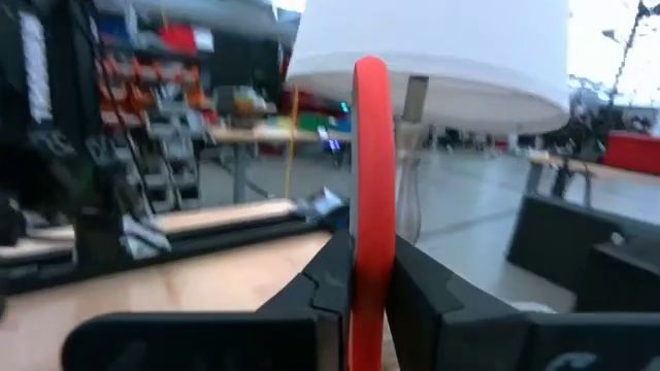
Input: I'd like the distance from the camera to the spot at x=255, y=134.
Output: 214.2 cm
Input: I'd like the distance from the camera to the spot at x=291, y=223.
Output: 62.4 cm
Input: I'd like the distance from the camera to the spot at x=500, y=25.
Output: 21.7 cm
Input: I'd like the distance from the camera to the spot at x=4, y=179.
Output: 29.8 cm
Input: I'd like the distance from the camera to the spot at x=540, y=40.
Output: 22.4 cm
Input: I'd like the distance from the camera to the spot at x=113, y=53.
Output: 164.7 cm
